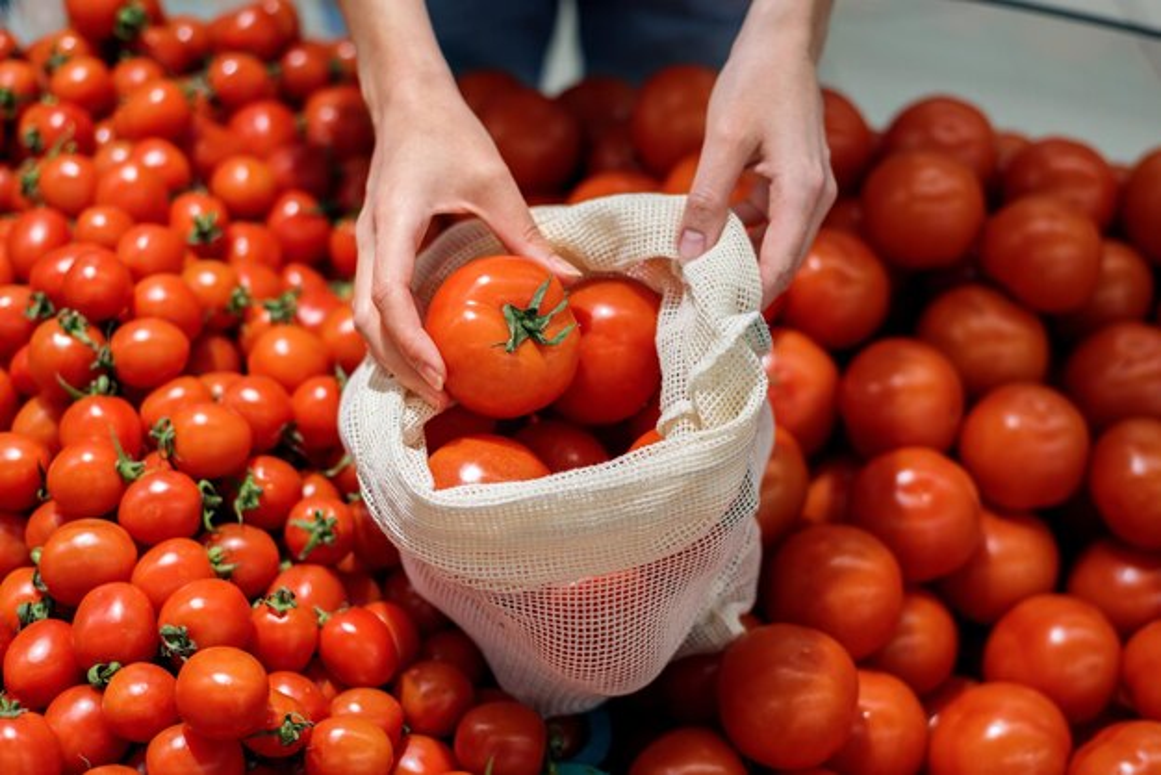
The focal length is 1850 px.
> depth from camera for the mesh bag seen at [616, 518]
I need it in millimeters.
From the lens, the mesh bag seen at [616, 518] is about 848 mm away.
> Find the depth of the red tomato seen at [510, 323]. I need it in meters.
In camera coordinates, the red tomato seen at [510, 323] has a depth of 0.875 m.
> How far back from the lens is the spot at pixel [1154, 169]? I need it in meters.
Measured from the camera, the spot at pixel [1154, 169] is 1.162 m away.
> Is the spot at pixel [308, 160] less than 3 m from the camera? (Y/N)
Y
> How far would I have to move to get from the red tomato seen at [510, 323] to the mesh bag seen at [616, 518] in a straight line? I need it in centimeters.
The direct distance between the red tomato seen at [510, 323] and the mesh bag seen at [616, 518] works out to 10.6 cm.
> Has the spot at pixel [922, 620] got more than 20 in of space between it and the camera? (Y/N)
Y
